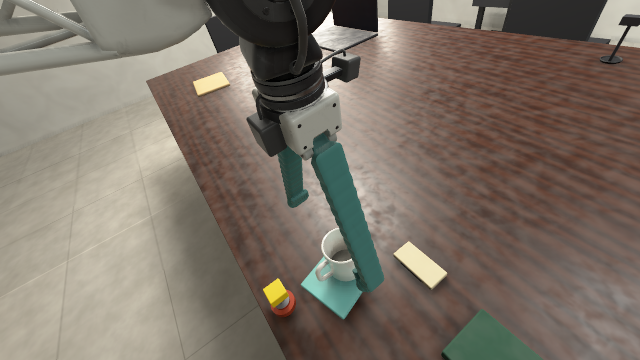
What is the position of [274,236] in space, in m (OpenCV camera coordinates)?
(-0.131, 0.162, 0.745)

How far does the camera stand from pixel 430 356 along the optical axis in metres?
0.48

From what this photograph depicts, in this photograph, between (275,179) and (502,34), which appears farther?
(502,34)

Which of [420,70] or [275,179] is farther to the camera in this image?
[420,70]

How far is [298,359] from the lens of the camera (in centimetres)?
51.9

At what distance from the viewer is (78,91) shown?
3.52 metres

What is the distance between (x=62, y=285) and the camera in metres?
1.72

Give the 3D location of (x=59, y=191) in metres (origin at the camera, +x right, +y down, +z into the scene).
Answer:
(-2.557, 0.113, 2.547)

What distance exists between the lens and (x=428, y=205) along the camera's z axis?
726 millimetres

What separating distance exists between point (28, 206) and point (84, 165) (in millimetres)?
586

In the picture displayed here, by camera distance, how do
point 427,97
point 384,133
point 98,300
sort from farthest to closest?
1. point 98,300
2. point 427,97
3. point 384,133

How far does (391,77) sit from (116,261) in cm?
211.7

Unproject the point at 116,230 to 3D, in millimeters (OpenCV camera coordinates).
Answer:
(-1570, 390, 2002)

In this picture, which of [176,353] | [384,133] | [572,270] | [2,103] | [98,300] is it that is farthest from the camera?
[2,103]

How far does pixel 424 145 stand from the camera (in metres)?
0.91

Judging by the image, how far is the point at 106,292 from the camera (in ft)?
5.31

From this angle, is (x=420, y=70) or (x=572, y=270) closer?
(x=572, y=270)

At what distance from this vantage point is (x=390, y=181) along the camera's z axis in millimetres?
816

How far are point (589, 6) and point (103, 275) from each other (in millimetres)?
3265

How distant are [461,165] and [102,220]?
8.529 feet

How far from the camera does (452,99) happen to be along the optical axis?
3.548 feet

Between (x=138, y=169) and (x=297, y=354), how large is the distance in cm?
273.5

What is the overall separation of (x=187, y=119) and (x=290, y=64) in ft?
4.65
